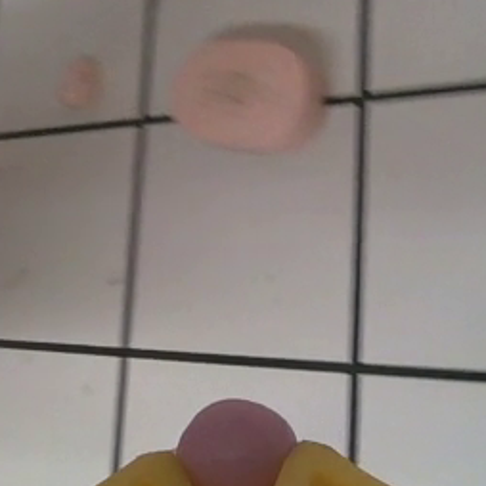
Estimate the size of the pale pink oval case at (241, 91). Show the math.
Real size ≈ 5.9 cm
Edge pixels: (173, 85), (322, 100)
Apparent size = √((322 − 173)² + (100 − 85)²) = 150 px
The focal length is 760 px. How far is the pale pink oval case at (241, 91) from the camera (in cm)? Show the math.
Depth = focal length × real size ÷ apparent size = 760 × 5.9 ÷ 150 = 29.9 cm
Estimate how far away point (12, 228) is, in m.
0.358
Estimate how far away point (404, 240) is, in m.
0.268
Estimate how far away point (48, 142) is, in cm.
35.7
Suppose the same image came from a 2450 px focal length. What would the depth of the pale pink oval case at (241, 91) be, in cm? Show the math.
Depth = focal length × real size ÷ apparent size = 2450 × 5.9 ÷ 150 = 96.4 cm
